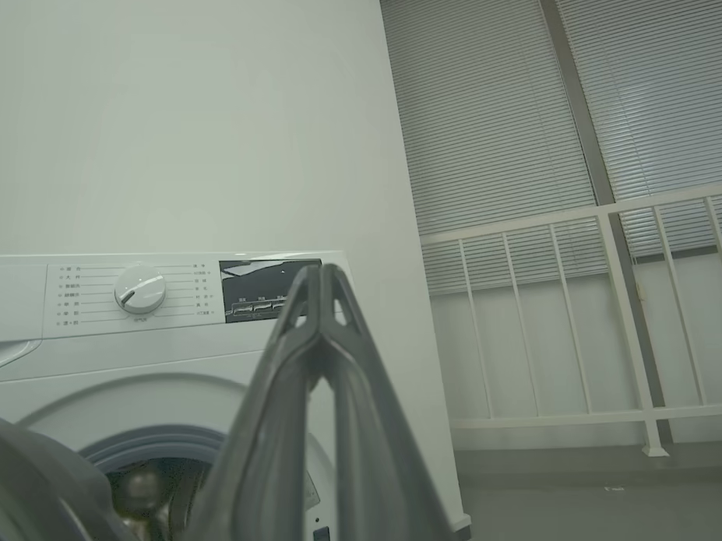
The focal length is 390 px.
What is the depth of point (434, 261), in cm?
192.6
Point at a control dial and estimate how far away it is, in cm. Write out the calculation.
Position in the image: (141, 281)
Edges: (136, 313), (143, 266)
Size in pixels = sqrt((143 - 136)**2 + (313 - 266)**2) = 48 px
Actual size ~ 5.6 cm
Depth = focal length * actual size / size in pixels = 390 * 5.6 / 48 = 45.5 cm
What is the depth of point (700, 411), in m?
1.511
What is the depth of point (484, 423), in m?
1.830
